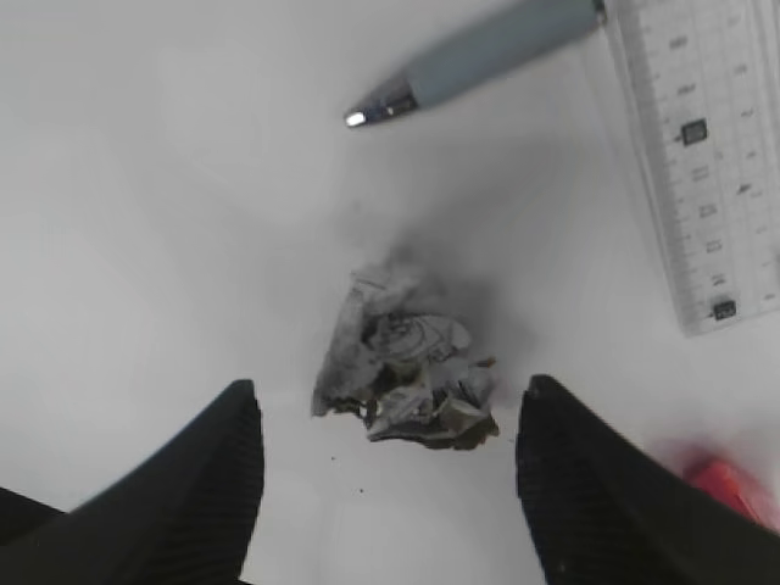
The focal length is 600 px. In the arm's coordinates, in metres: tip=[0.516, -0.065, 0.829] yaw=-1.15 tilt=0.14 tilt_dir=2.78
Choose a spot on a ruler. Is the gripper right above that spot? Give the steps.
Ruler: pixel (697, 60)
Where the gripper would land: (394, 330)
Gap right in the image ≈ 0.061 m
Gap up in the image ≈ 0.058 m
Image right, in the arm's axes = (cos(yaw), sin(yaw)) = (cos(-1.15), sin(-1.15)) = (0.408, -0.913)
Image up, in the arm's axes = (-sin(yaw), cos(yaw)) = (0.913, 0.408)
Move = gap right * image right + gap up * image up = 0.061 * (0.408, -0.913) + 0.058 * (0.913, 0.408) = (0.078, -0.032) m
New position = tip + move = (0.516, -0.065) + (0.078, -0.032) = (0.594, -0.097) m
Length of the move = sqrt(0.078^2 + (-0.032)^2) = 0.084 m
Lined up (within 0.02 m)? 0.084 >= 0.02, so no
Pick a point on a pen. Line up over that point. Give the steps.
Pen: pixel (534, 27)
Where the gripper would land: (394, 330)
Gap right in the image ≈ 0.027 m
Gap up in the image ≈ 0.065 m
Image right, in the arm's axes = (cos(yaw), sin(yaw)) = (cos(-1.15), sin(-1.15)) = (0.408, -0.913)
Image up, in the arm's axes = (-sin(yaw), cos(yaw)) = (0.913, 0.408)
Move = gap right * image right + gap up * image up = 0.027 * (0.408, -0.913) + 0.065 * (0.913, 0.408) = (0.070, 0.002) m
New position = tip + move = (0.516, -0.065) + (0.070, 0.002) = (0.586, -0.063) m
Length of the move = sqrt(0.070^2 + 0.002^2) = 0.070 m
Lined up before moving (within 0.02 m)? 0.070 >= 0.02, so no
